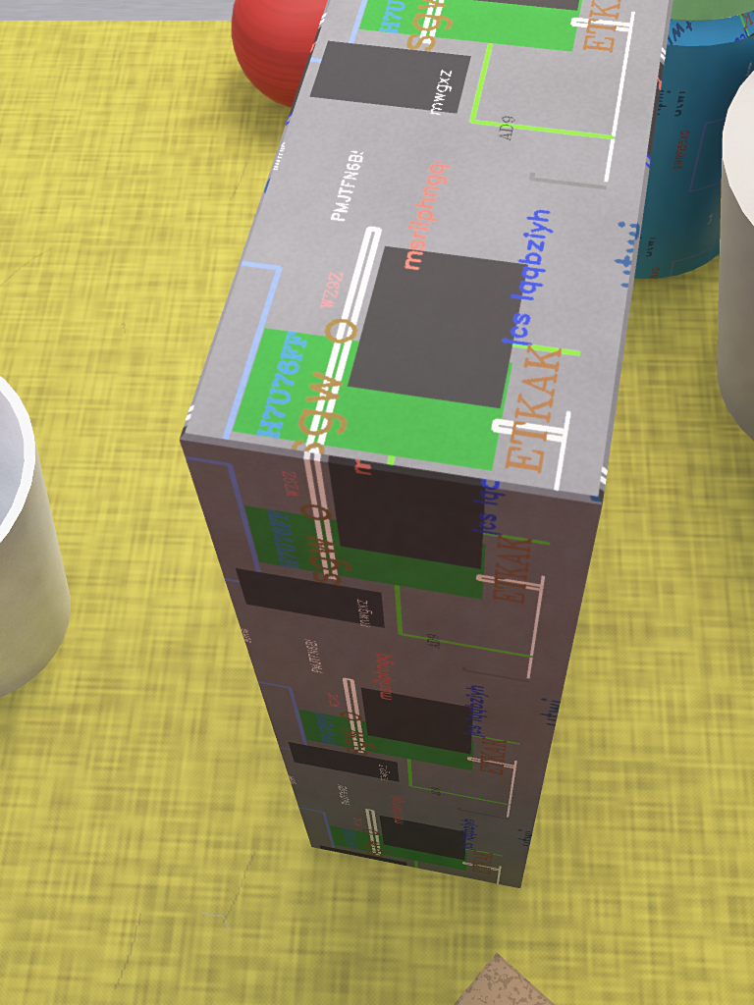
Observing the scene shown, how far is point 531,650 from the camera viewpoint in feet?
0.758

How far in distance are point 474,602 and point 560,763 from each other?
19.3 centimetres

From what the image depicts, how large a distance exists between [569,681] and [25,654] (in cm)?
17.2

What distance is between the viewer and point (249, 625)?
0.814 feet

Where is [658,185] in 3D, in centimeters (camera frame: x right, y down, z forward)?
(9.7, -10.9, 44.1)

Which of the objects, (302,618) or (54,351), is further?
(54,351)

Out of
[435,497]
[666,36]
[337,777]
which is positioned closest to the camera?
[435,497]

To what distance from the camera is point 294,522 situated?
0.681 ft

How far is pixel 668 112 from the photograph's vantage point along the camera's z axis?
0.413 metres

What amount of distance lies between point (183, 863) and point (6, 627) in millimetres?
88

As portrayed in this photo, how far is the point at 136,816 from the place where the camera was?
0.394m

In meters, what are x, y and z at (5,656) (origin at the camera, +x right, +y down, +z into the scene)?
(-0.113, 0.047, 0.390)

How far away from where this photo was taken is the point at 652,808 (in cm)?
38.8

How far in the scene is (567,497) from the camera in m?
0.184

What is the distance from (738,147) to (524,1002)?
24.5 centimetres

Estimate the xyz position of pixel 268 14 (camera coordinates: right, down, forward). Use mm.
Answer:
(-42, -190, 500)

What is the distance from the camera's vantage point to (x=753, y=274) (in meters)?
0.377

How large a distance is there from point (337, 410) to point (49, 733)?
0.253 metres

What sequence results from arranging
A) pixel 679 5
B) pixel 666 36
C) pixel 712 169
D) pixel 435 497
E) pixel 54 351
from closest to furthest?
pixel 435 497
pixel 666 36
pixel 679 5
pixel 712 169
pixel 54 351

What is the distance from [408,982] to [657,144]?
0.276m

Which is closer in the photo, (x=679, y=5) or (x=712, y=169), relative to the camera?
(x=679, y=5)

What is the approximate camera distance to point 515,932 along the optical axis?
1.218 feet
